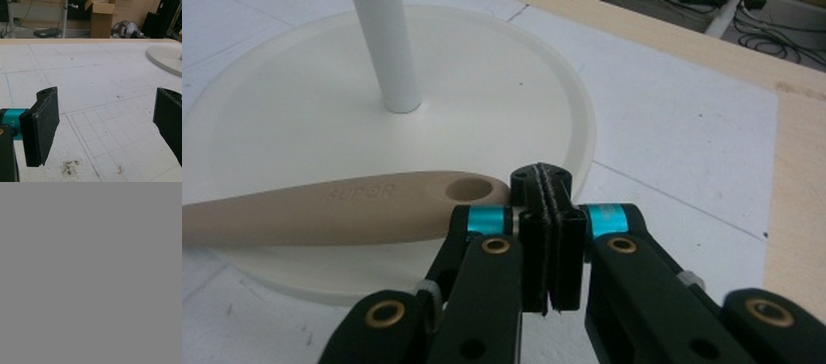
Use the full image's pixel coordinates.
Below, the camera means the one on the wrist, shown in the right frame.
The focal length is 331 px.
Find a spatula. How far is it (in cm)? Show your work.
Pixel: (336, 206)
Endpoints: (343, 181), (347, 245)
Size in pixels = sqrt((347 - 343)^2 + (245 - 181)^2) = 64 px
Physical size: about 2.4 cm
Depth = focal length * physical size / size in pixels = 331 * 2.4 / 64 = 12.4 cm
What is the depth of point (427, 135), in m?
0.165
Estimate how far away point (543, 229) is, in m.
0.075
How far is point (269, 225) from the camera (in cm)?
12.0
